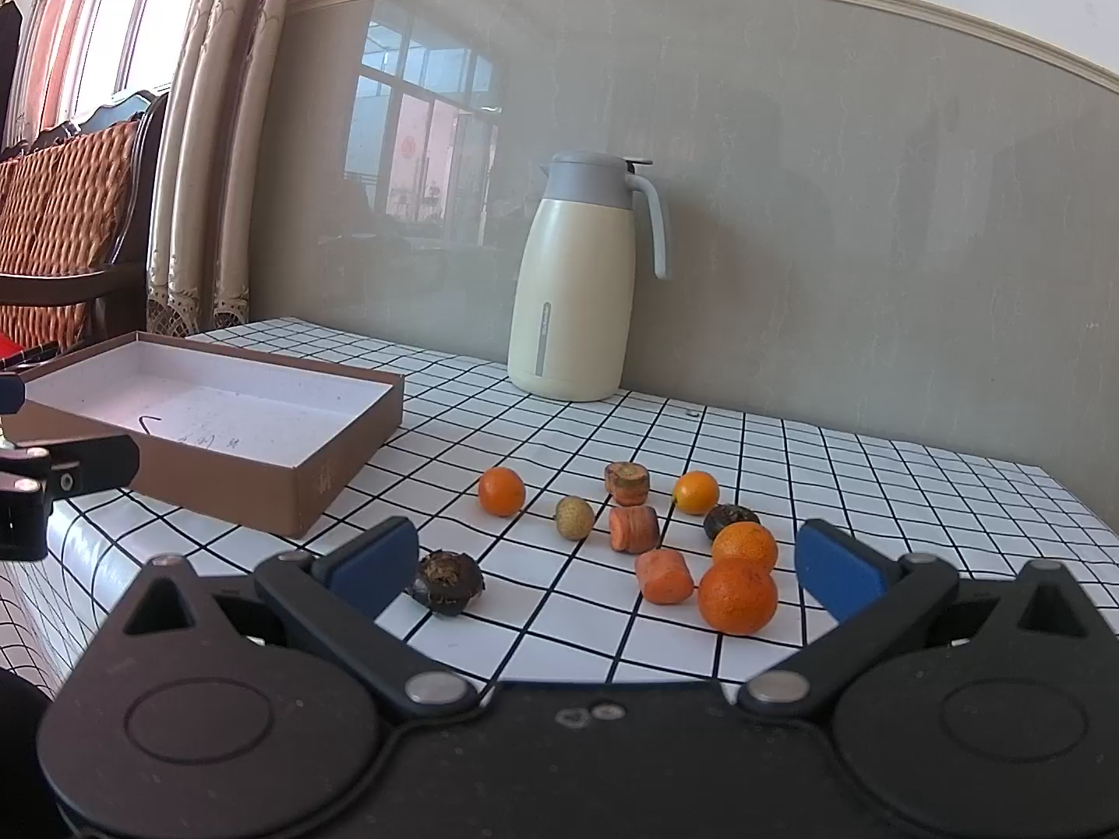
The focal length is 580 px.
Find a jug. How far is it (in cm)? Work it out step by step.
Position in the image: (575, 292)
Edge pixels: (520, 262), (634, 286)
Span in the image = sqrt((634 - 520)^2 + (286 - 262)^2) = 116 px
True span ≈ 13.2 cm
Distance from the camera = focal length * true span / span in the image = 580 * 13.2 / 116 = 66.0 cm
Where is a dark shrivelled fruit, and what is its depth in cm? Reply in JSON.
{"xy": [446, 582], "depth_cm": 27.1}
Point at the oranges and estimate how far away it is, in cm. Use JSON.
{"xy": [737, 596], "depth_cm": 28.1}
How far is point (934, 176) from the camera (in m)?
0.61
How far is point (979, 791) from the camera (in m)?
0.04
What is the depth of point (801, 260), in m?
0.67
